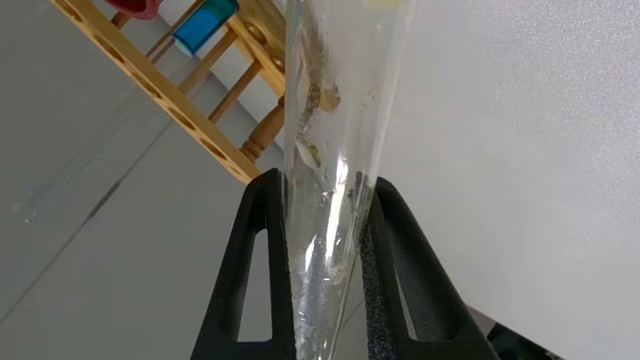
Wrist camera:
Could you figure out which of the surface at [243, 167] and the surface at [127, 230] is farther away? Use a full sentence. Given the surface at [243, 167] and the surface at [127, 230], the farther one from the lens is the surface at [127, 230].
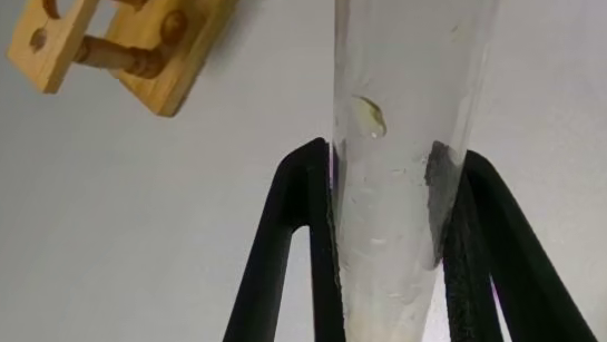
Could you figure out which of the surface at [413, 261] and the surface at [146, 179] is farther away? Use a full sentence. Given the surface at [413, 261] and the surface at [146, 179], the farther one from the lens is the surface at [146, 179].
